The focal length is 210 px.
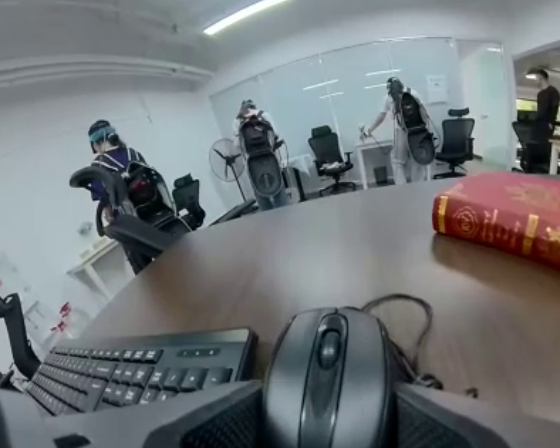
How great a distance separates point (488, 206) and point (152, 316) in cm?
43.6

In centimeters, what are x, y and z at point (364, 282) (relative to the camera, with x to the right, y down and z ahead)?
(8.1, 5.5, 19.0)

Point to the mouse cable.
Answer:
(429, 316)

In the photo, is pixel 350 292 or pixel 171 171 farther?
pixel 171 171

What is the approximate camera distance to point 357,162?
359.5cm

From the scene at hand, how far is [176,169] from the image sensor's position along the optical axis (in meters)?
3.538

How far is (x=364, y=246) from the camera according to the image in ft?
0.821

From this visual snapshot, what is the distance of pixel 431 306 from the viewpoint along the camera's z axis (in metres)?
0.132

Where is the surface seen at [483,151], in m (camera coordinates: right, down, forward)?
(3.890, -1.738, 3.186)

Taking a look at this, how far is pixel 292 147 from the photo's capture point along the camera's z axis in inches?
157.66

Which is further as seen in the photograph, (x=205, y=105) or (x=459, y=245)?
(x=205, y=105)

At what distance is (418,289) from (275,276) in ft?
0.535

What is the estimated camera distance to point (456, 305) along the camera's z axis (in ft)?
0.403

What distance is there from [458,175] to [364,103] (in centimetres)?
187.6

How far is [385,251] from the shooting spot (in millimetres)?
227

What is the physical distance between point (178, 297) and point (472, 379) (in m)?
0.346

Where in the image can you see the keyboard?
[140, 364]

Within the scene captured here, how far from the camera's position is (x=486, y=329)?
9.3 centimetres

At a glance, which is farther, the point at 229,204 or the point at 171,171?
the point at 229,204
